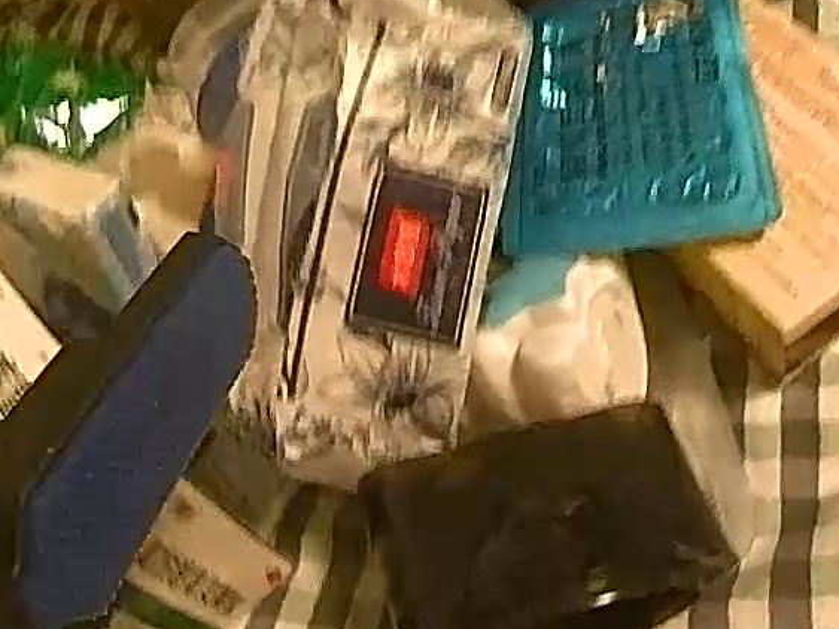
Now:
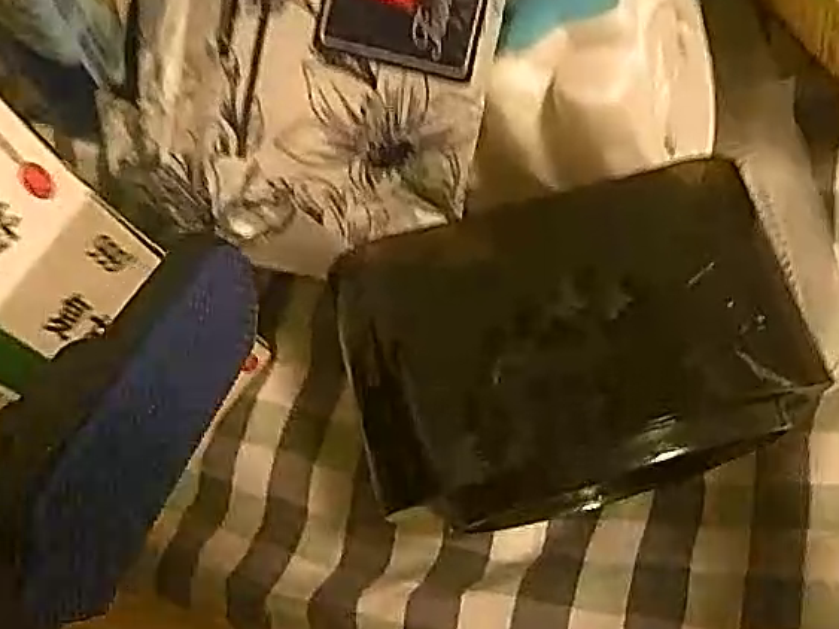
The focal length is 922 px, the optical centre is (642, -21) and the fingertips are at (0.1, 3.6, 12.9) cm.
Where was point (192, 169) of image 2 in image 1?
[260, 408]
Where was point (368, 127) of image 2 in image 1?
[386, 380]
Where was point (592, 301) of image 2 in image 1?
[554, 500]
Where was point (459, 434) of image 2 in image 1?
[457, 598]
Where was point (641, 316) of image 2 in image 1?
[592, 511]
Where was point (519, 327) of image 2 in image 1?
[498, 519]
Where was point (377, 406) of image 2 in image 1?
[396, 578]
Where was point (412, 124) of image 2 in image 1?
[418, 378]
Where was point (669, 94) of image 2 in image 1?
[608, 356]
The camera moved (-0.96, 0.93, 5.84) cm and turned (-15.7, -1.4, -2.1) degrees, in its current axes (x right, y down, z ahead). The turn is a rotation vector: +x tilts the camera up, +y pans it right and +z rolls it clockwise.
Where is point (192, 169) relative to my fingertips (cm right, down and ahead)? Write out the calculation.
Same point in image 1: (260, 408)
Lens distortion: too large to triangulate
Estimated depth ≈ 12.7 cm
Right of the camera ≈ -6.9 cm
Down from the camera ≈ 2.9 cm
From the fingertips = (right, down, depth) - fingertips = (-6.9, 2.9, 12.7) - (0.1, 3.6, 12.9) = (-7.0, -0.7, -0.2) cm
Would the fingertips close on that exact spot? no
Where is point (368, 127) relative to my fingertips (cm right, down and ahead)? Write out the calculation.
Same point in image 1: (386, 380)
Lens distortion: too large to triangulate
Estimated depth ≈ 13.8 cm
Right of the camera ≈ -4.3 cm
Down from the camera ≈ 2.3 cm
From the fingertips = (right, down, depth) - fingertips = (-4.3, 2.3, 13.8) - (0.1, 3.6, 12.9) = (-4.4, -1.3, 0.9) cm
Would the fingertips close on that exact spot? maybe
